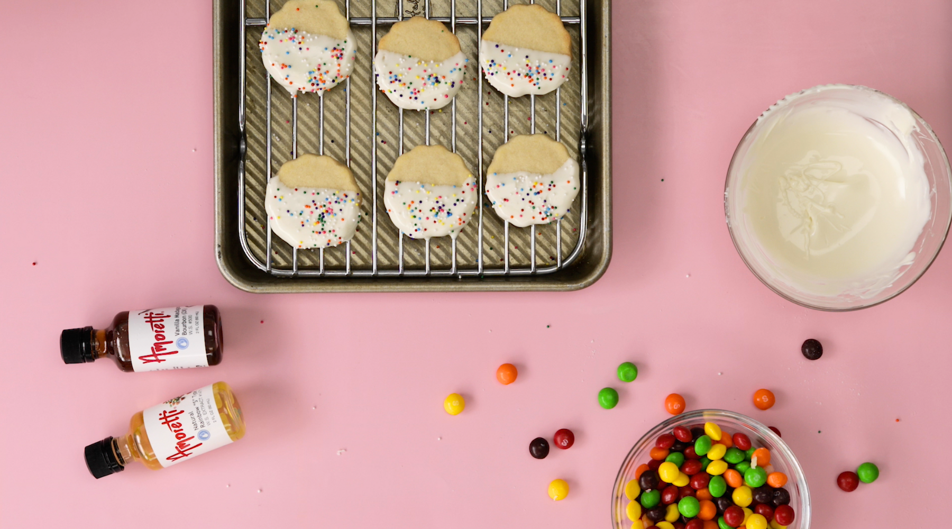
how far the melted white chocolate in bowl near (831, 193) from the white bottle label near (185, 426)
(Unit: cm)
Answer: It's about 40.1 cm.
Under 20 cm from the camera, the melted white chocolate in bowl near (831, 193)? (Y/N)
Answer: N
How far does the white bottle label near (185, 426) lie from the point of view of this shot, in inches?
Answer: Roughly 19.4 in from the viewpoint.
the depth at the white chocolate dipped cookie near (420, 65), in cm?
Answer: I'd estimate 49.3 cm.
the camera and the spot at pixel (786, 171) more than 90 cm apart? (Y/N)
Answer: N
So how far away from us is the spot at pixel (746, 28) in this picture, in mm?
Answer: I'd say 521 mm.
